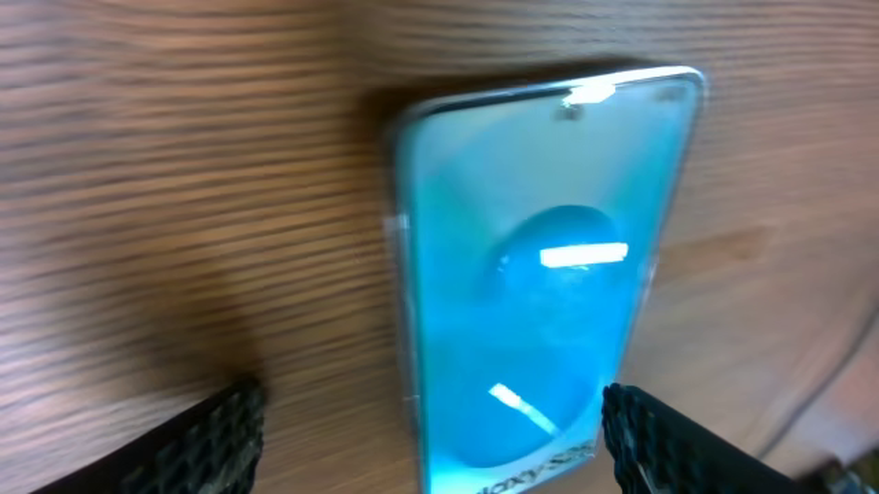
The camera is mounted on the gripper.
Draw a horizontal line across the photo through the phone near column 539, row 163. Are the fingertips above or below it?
Below
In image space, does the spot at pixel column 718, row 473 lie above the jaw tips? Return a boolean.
False
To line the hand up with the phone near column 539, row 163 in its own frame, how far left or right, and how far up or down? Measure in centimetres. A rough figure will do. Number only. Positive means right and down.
(2, -5)
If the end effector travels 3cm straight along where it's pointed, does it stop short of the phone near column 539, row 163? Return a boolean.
False
